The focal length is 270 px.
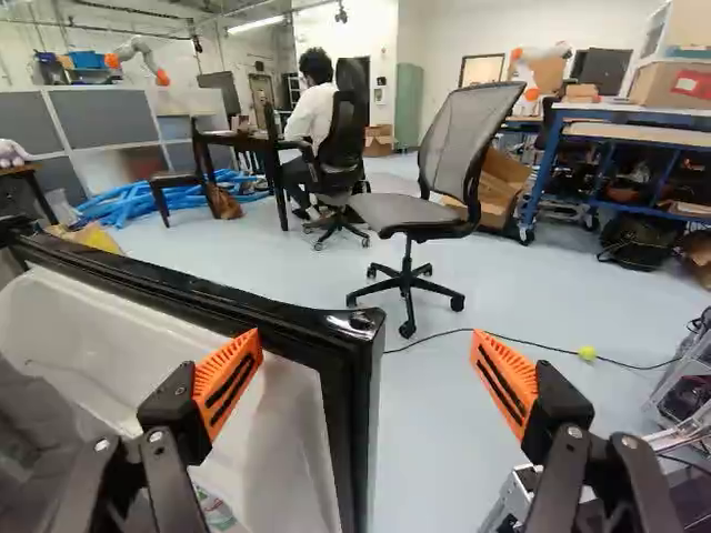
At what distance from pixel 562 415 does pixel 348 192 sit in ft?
7.426

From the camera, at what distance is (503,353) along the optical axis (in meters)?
0.146

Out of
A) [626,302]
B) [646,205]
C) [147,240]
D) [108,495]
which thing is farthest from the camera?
[147,240]

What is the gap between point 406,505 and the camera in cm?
71.1

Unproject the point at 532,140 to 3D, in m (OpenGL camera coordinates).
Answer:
(2.356, 1.965, -3.723)

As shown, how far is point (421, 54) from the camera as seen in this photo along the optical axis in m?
6.237

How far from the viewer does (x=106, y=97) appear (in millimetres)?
2488

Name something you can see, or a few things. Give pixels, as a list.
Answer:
- fridge door (278, 434)

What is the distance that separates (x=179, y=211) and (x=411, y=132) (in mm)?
6000

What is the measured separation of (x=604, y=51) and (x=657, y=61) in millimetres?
5473

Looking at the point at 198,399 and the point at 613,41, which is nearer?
the point at 198,399

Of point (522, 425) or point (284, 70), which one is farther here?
point (284, 70)

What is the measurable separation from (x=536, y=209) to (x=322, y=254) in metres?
1.729

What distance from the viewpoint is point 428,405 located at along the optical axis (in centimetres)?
97.3

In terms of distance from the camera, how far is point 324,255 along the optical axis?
79.33 inches

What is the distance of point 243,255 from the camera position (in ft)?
6.593

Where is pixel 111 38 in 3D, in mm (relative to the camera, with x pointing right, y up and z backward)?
(-5365, 5060, -5214)

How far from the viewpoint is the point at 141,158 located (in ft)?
9.494
